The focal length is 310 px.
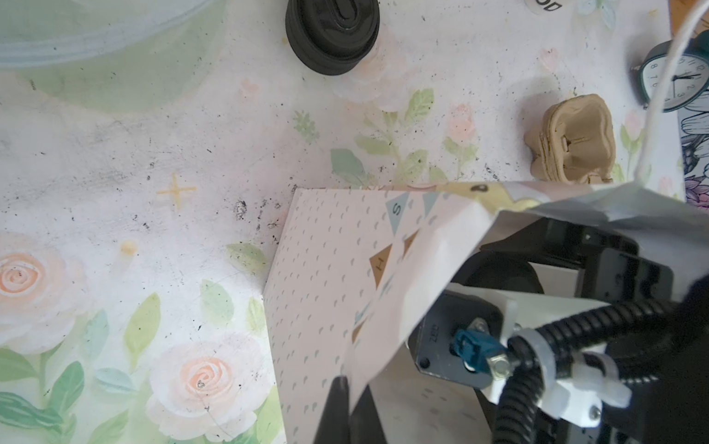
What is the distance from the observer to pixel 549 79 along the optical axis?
1.441 ft

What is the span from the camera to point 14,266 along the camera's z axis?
251mm

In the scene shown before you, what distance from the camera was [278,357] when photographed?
17.6 cm

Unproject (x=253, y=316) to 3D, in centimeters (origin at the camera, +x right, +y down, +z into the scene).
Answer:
(-10.4, 9.0, 31.7)

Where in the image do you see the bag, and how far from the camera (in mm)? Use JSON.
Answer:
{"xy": [330, 287], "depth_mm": 148}

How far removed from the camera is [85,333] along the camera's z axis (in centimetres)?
26.9

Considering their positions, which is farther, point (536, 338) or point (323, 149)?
point (323, 149)

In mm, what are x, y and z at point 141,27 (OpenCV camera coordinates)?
(-191, -163, 274)

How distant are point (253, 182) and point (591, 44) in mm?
525

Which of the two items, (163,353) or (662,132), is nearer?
(163,353)

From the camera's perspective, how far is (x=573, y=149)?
1.376 feet

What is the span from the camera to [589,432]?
0.496 feet

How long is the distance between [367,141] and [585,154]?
0.968 ft

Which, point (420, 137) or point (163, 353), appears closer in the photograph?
point (163, 353)

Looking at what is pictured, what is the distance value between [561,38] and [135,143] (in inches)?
21.66

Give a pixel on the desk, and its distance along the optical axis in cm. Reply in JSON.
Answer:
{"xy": [62, 167], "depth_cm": 25.9}

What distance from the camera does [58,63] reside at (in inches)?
10.06

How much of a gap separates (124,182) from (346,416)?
0.294m

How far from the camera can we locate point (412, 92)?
36.6 cm
